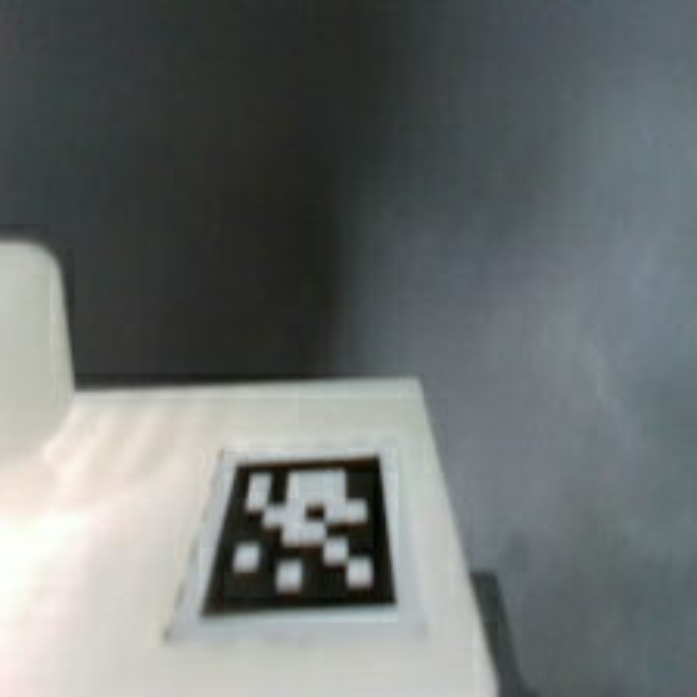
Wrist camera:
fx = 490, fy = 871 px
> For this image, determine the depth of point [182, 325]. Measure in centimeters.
Close to 11.8 centimeters.
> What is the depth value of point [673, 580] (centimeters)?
Depth: 13.3 centimeters.
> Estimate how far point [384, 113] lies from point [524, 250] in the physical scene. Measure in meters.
My estimate is 0.038 meters.
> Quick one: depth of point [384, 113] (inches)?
Depth: 4.3 inches.
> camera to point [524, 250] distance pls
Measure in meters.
0.115 meters.
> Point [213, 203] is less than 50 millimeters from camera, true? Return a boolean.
false
